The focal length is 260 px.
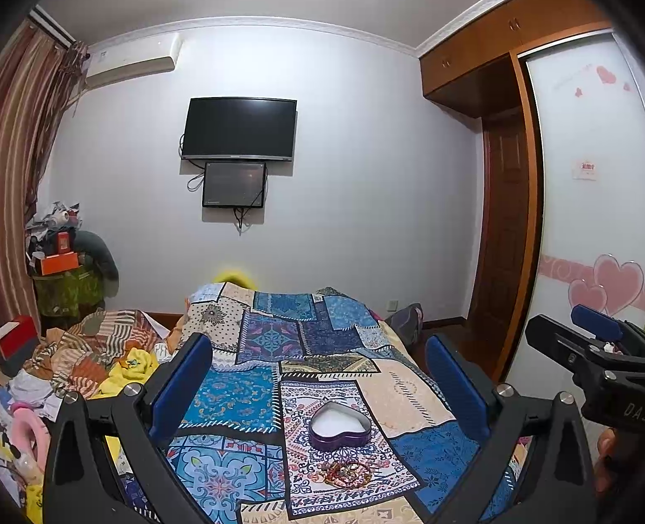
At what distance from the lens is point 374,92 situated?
1641 mm

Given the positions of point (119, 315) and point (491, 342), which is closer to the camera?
point (119, 315)

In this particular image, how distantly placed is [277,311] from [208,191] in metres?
0.934

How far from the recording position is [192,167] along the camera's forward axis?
145.0cm

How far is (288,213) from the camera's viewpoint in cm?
166.2

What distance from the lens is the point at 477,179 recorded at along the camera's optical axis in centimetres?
201.3

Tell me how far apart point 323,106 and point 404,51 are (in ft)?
3.427

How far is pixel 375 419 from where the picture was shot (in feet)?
1.319

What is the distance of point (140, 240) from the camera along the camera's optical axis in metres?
1.432

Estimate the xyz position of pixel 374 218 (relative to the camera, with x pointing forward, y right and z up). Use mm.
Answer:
(1819, 377, 319)

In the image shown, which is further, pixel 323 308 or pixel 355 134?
pixel 355 134

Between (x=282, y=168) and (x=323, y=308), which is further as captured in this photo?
(x=282, y=168)

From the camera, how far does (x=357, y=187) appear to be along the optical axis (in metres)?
1.746

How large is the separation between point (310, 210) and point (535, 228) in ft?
4.508

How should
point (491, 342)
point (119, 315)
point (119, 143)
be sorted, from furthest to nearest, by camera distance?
point (491, 342), point (119, 143), point (119, 315)

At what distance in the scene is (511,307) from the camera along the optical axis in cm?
161.5

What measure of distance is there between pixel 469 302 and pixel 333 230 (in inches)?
59.58

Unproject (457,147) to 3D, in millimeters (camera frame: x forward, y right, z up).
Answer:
(1902, 1210, 1024)

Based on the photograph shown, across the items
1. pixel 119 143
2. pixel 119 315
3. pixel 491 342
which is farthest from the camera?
pixel 491 342

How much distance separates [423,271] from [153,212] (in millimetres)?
2100

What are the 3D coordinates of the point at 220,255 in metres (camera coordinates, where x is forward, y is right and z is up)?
(1.601, -0.676, 0.041)

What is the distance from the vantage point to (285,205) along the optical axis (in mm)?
1649

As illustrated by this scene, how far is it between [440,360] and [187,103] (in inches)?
76.99
